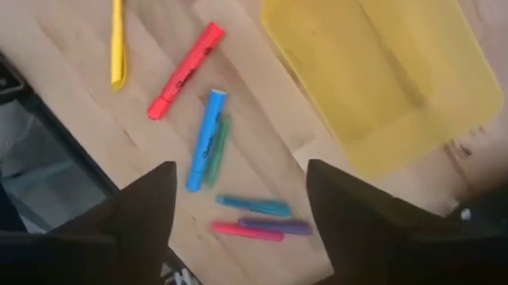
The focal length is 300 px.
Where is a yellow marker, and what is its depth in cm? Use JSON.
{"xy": [117, 41], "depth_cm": 30.8}
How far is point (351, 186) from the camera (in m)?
0.082
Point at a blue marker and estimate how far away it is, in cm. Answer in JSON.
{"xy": [216, 100], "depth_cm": 31.0}
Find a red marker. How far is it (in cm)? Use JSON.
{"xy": [213, 34], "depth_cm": 29.1}
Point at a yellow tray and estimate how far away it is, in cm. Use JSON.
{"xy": [366, 24], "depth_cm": 29.1}
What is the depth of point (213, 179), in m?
0.346
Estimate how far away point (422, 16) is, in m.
0.284
